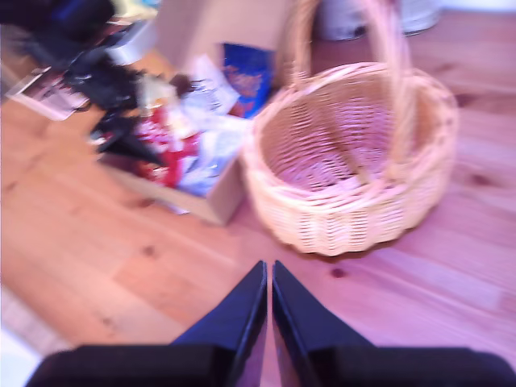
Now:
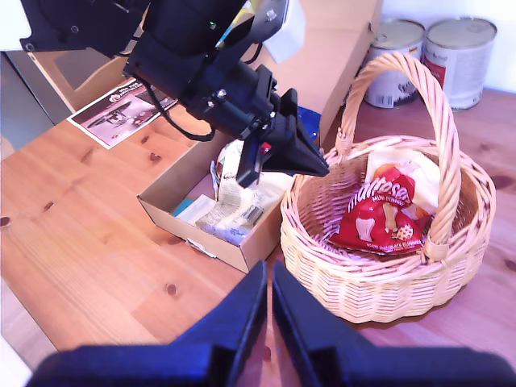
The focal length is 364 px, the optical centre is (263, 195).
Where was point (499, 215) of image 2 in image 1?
[466, 133]
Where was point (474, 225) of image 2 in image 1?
[437, 142]
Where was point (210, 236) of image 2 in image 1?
[178, 192]
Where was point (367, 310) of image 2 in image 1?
[340, 241]
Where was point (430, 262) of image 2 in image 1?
[396, 184]
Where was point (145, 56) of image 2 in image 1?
moved
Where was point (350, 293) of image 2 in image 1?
[321, 226]
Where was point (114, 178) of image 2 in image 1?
[75, 149]
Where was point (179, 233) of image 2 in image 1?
[147, 193]
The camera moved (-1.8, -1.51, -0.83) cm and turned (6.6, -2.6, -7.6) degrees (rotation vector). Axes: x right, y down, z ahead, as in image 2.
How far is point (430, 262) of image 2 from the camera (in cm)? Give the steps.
In image 1: (396, 184)
Lens distortion: small
With the camera's turn undone = (396, 184) rotated by (-6.6, 2.6, 7.6) degrees = (413, 245)
Shift in x = 413 - 430 = -17 px
Pixels from centre = 413 - 263 = 150 px
Depth = (focal length * move right - pixels from centre * move ahead) / shift = (364 * (-1.8) - 150 * (-0.83)) / (-17) = (-655.2 - (-124.5)) / (-17) = -530.7 / (-17) = 31.2 cm
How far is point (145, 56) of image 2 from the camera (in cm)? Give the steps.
In image 1: it moved, so can't triangulate
Depth by eye ~ 26.9 cm
